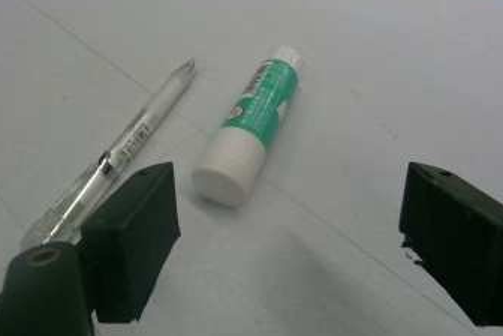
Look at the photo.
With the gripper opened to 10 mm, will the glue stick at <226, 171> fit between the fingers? No.
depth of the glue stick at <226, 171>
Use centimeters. Somewhere near 13.4 cm.
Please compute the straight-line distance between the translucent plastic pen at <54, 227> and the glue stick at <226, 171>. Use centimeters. Somewhere around 7.9 cm.
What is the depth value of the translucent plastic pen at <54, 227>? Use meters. Around 0.140 m.
